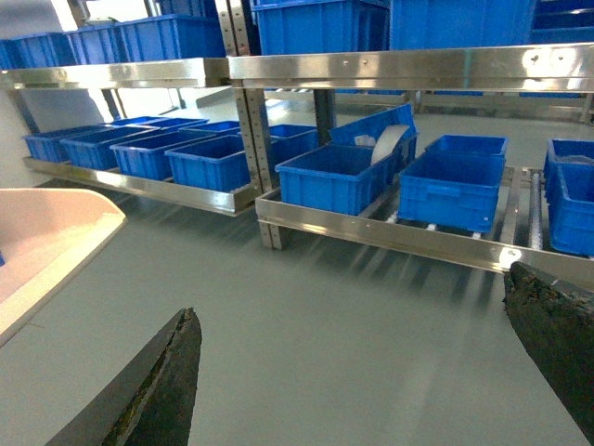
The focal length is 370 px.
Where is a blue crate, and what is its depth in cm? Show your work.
Position in the image: (448, 190)
Opposite edges: (400, 178), (498, 196)
Size in the image = sqrt((498 - 400)**2 + (196 - 178)**2) = 100 px
True size ~ 31.9 cm
Depth = focal length * true size / size in the image = 370 * 31.9 / 100 = 118.0 cm
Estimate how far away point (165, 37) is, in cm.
139.2
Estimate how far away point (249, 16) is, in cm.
134.6
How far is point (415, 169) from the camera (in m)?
1.499
